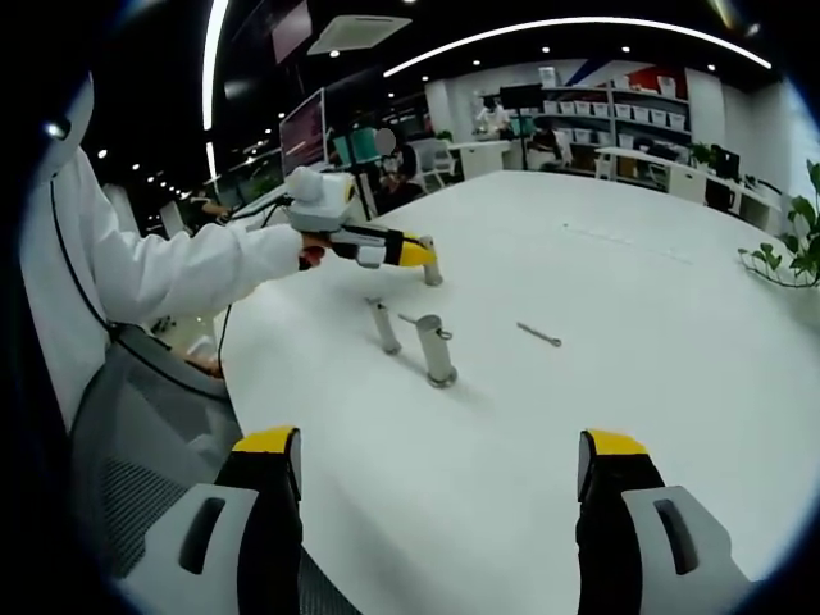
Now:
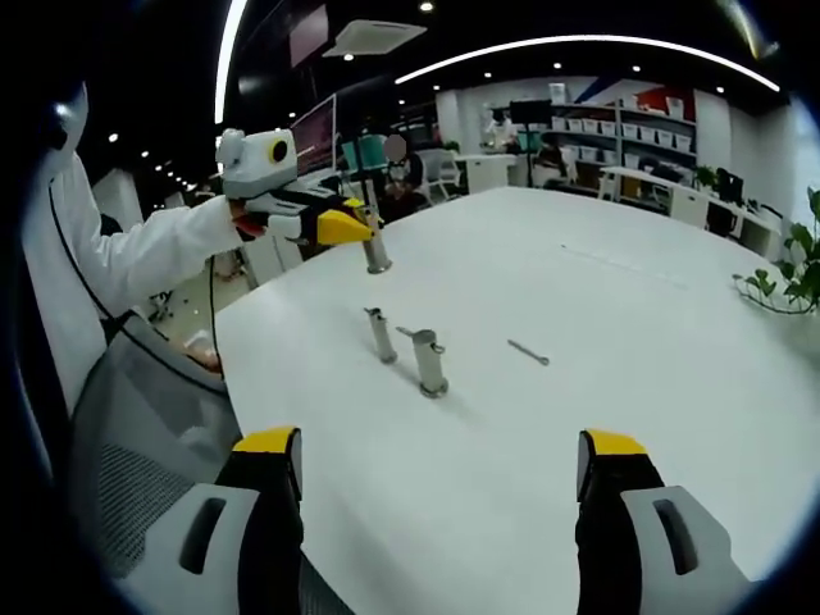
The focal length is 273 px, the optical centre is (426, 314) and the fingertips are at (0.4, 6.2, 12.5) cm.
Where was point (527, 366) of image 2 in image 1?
[539, 348]
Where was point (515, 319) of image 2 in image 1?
[522, 301]
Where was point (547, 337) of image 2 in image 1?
[557, 318]
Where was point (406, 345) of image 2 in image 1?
[410, 333]
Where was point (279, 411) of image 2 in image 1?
[283, 412]
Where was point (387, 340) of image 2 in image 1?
[390, 329]
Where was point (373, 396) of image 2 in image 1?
[378, 389]
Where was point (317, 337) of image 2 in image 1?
[319, 332]
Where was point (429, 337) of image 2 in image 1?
[435, 323]
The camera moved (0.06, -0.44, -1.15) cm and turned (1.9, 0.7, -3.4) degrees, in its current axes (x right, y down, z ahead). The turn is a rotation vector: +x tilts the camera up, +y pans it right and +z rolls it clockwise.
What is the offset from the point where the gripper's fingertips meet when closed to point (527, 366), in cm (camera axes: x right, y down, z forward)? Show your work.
Match in image 1: (539, 348)
Lens distortion: small
Without the rotation = (539, 348) rotated by (-1.9, -0.7, 3.4) degrees = (533, 364)
Disparity in x = 533 - 527 = 6 px, too small to triangulate
Depth ~ 25.5 cm
Right of the camera ~ 10.0 cm
Down from the camera ~ 5.2 cm
From the fingertips = (right, down, depth) - fingertips = (10.0, 5.2, 25.5) - (0.4, 6.2, 12.5) = (9.6, -1.0, 13.0) cm
Between the fingers? no
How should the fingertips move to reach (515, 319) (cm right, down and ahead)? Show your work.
Match in image 1: (522, 301)
Lens distortion: small
Without the rotation = (522, 301) rotated by (-1.9, -0.7, 3.4) degrees = (519, 316)
Disparity in x = 519 - 515 = 4 px, too small to triangulate
Depth ~ 31.9 cm
Right of the camera ~ 10.7 cm
Down from the camera ~ 0.7 cm
From the fingertips = (right, down, depth) - fingertips = (10.7, 0.7, 31.9) - (0.4, 6.2, 12.5) = (10.3, -5.5, 19.4) cm
Between the fingers? no
